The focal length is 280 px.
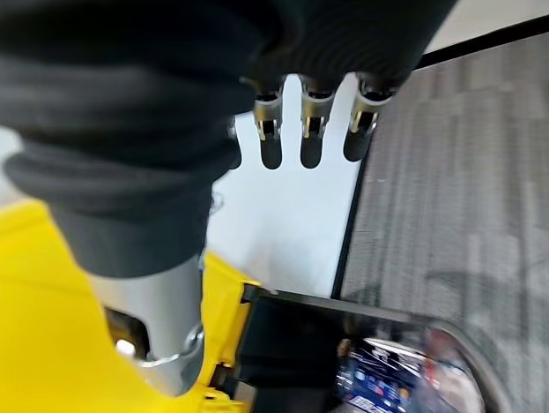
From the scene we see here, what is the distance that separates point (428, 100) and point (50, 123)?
3.262 ft

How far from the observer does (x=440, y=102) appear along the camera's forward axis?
83.4 cm

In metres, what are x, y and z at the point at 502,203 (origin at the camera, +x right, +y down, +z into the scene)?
(0.488, -0.006, 0.623)

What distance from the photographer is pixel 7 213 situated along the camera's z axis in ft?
0.720

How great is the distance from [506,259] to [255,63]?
70.0 centimetres

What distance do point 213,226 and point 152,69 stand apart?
39.1 centimetres

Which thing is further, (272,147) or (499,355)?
(499,355)

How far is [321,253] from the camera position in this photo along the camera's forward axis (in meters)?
0.701

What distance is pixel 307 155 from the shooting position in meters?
0.195

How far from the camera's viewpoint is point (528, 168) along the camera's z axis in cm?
62.9

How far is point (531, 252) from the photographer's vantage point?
557 mm

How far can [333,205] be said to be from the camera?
2.576 ft

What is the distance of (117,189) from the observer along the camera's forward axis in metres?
0.043

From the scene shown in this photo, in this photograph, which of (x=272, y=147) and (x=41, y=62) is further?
(x=272, y=147)

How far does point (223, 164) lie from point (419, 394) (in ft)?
1.775

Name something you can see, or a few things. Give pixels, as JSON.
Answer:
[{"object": "white wall", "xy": [282, 223]}, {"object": "dark large trash can", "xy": [344, 321]}]

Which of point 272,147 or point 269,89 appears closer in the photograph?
point 269,89

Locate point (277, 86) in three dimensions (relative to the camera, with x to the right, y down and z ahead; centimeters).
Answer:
(0.1, -5.3, 12.6)
